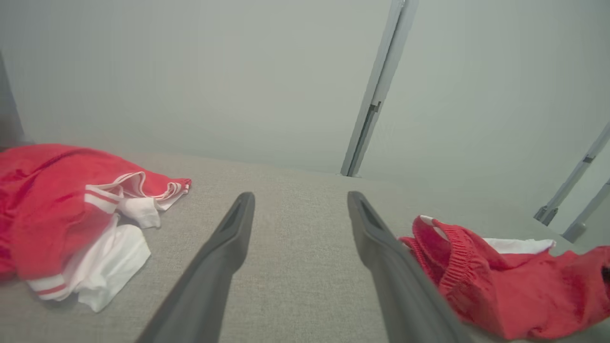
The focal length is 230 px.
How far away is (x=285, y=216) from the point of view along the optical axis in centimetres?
33.2

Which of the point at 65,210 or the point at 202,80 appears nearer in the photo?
the point at 65,210

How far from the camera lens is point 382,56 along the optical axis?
0.645 metres

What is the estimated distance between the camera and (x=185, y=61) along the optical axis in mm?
581

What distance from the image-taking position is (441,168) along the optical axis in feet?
2.727

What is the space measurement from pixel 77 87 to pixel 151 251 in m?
0.603

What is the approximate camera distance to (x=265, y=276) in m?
0.239

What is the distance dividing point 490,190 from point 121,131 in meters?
1.252

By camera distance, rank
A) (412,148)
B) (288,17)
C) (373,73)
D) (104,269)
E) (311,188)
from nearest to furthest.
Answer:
1. (104,269)
2. (311,188)
3. (288,17)
4. (373,73)
5. (412,148)

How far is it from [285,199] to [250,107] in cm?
37.3

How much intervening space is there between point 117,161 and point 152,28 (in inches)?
15.67

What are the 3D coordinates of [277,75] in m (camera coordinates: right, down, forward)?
(-0.073, -0.238, 0.626)

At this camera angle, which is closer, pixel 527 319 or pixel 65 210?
pixel 65 210

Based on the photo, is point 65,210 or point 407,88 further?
point 407,88

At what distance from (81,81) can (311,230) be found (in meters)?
0.684

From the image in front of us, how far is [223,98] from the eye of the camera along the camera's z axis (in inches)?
24.96

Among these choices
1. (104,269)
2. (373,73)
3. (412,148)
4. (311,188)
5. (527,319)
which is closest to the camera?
(104,269)

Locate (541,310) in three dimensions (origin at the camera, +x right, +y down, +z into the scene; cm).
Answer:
(25.1, 15.4, 23.7)

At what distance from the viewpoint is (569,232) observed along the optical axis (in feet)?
2.860

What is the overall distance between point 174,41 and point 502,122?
3.283 ft

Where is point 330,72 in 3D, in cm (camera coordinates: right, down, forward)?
(6.7, -25.2, 64.0)

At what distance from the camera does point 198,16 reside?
0.542 meters

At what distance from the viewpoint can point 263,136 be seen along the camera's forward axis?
0.695 meters
